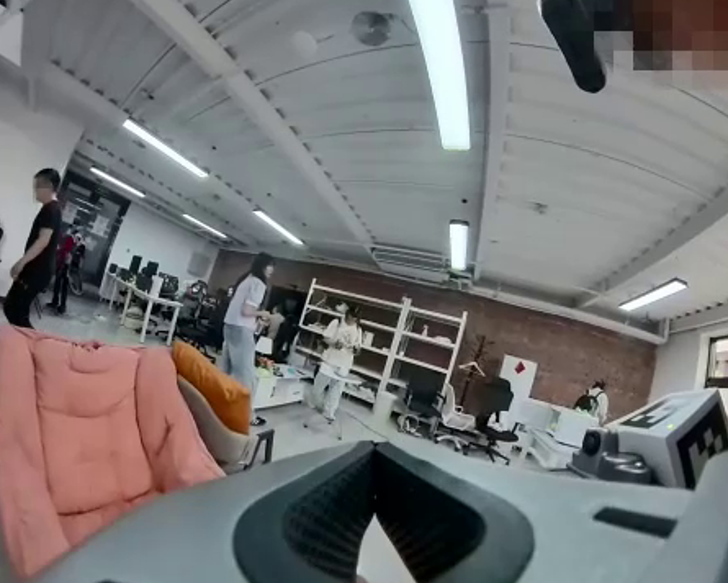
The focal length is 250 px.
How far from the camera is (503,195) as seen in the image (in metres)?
2.296

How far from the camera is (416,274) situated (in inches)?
183.62

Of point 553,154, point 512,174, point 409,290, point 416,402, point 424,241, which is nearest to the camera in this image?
point 553,154

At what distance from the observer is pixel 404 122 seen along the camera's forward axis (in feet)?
6.201

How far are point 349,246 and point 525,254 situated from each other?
3.202 meters

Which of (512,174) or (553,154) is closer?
(553,154)

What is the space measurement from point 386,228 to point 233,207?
3.092 meters

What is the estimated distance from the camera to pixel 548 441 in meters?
1.454

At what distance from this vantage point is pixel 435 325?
4.231 metres

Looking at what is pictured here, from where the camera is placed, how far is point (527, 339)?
385.3cm

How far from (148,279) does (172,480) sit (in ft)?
13.963

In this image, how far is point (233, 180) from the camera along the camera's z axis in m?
3.656

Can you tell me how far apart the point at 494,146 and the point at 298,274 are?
15.623 ft

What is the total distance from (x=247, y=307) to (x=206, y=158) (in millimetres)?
2641

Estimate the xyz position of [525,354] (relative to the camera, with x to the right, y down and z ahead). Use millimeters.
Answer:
(2873, 1056, 3775)

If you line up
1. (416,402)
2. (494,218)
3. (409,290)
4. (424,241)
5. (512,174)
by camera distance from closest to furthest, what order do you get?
(512,174), (494,218), (416,402), (424,241), (409,290)

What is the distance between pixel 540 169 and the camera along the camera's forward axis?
1.774 metres

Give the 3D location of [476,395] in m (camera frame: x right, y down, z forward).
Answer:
(1.884, 1.697, 3.624)

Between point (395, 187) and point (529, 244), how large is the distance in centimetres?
190.2

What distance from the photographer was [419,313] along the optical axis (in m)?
4.247

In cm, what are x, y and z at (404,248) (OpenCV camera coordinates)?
(73.8, -79.8, 445.9)

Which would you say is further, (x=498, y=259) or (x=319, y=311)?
(x=319, y=311)

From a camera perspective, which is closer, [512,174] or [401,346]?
[512,174]
